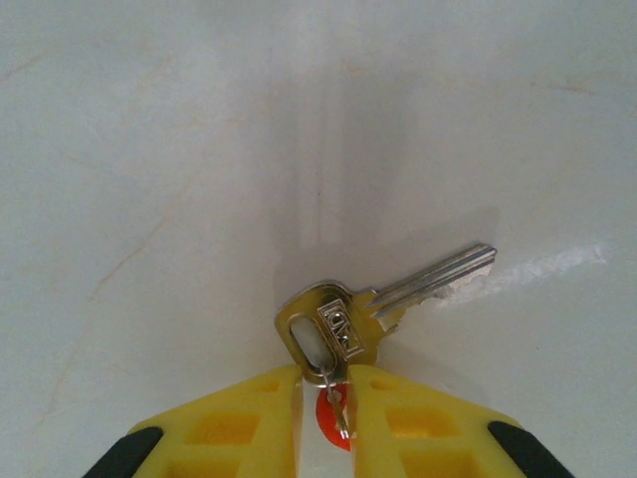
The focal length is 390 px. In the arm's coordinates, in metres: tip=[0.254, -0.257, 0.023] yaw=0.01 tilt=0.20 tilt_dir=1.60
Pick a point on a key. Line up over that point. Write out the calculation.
Key: pixel (398, 300)
Going straight down, the gripper lands at: (325, 377)
Gap right in the image: about 0.017 m
Gap up in the image: about 0.020 m
Image right, in the arm's axes = (cos(yaw), sin(yaw)) = (cos(0.01), sin(0.01)) = (1.000, 0.010)
Image up, in the arm's axes = (-sin(yaw), cos(yaw)) = (-0.010, 1.000)
Move = gap right * image right + gap up * image up = 0.017 * (1.000, 0.010) + 0.020 * (-0.010, 1.000) = (0.017, 0.020) m
Goal = tip + move = (0.254, -0.257) + (0.017, 0.020) = (0.271, -0.237) m
Distance to move = sqrt(0.017^2 + 0.020^2) = 0.026 m
Lined up already (within 0.02 m)? 0.026 >= 0.02, so no
